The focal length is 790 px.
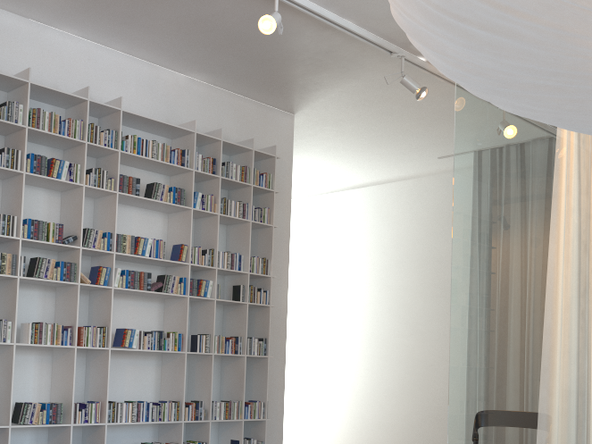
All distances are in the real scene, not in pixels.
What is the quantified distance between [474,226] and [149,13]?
2178mm

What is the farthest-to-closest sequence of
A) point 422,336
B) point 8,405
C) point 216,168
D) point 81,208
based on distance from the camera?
point 422,336 → point 216,168 → point 81,208 → point 8,405

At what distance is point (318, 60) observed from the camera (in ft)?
15.5

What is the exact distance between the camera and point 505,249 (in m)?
2.81

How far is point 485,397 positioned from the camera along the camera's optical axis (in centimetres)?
276

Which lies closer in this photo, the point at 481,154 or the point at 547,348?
the point at 547,348

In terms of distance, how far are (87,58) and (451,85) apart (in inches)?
84.9

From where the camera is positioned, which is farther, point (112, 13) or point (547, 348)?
point (112, 13)

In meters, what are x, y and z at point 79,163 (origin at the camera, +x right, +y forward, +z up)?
(-1.14, 4.19, 0.30)

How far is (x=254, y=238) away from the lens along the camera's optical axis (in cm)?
523

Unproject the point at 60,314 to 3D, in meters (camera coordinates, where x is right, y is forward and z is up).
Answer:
(-1.25, 4.13, -0.49)

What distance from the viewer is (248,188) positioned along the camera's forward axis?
5038 mm

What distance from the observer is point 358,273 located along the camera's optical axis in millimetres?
7522

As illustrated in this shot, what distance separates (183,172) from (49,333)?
1.32m

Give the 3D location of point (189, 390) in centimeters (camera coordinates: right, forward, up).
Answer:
(-65, 473, -103)

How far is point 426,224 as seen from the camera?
23.2 ft

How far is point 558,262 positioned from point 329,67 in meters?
2.49

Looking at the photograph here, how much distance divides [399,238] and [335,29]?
3.24m

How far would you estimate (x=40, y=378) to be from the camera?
4.06m

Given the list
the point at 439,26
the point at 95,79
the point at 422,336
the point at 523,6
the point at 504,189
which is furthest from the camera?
the point at 422,336

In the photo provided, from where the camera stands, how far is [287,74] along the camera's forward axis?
4.96 meters

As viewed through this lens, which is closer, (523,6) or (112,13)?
(523,6)

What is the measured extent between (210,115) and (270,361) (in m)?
1.66
